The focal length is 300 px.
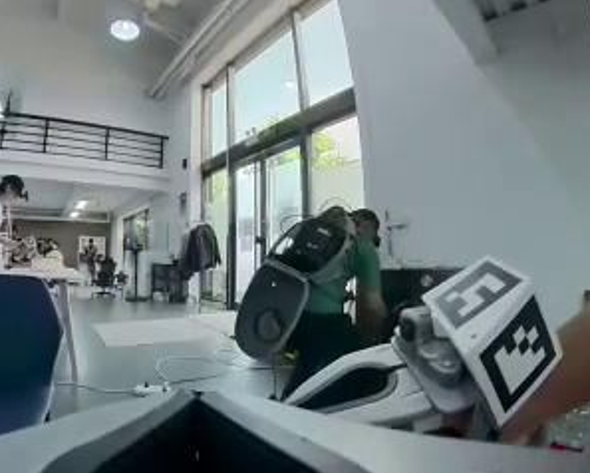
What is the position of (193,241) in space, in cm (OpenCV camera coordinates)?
(-158.8, 7.5, 456.8)

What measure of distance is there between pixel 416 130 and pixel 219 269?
3716 mm

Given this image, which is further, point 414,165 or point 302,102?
point 302,102

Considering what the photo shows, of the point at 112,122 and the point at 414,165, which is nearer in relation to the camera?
the point at 414,165

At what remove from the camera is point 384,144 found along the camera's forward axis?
276.3cm

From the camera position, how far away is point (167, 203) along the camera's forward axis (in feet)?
18.38

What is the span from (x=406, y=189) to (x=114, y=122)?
5293 millimetres

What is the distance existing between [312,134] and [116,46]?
15.088ft

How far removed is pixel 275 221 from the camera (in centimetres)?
423.1

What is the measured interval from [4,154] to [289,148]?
4.76 metres

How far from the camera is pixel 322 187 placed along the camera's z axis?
12.030 ft

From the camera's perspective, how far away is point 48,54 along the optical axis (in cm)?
383.5

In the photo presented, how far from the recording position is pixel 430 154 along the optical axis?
246.7 centimetres

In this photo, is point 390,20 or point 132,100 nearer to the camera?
point 390,20

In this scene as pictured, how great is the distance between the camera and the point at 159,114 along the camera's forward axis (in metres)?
5.59

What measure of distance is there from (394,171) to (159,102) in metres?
5.17

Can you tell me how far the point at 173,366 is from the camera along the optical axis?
210.7 centimetres

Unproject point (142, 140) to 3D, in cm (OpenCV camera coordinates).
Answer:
(-298.0, -202.6, 534.0)

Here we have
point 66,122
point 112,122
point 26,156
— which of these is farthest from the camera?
point 112,122

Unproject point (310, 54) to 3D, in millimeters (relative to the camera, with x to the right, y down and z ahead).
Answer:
(328, -2384, 3765)

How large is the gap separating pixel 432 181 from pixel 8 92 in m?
6.82

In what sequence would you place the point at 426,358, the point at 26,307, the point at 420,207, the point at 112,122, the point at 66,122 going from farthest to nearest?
the point at 112,122, the point at 66,122, the point at 420,207, the point at 26,307, the point at 426,358

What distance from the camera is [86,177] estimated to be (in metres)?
4.48
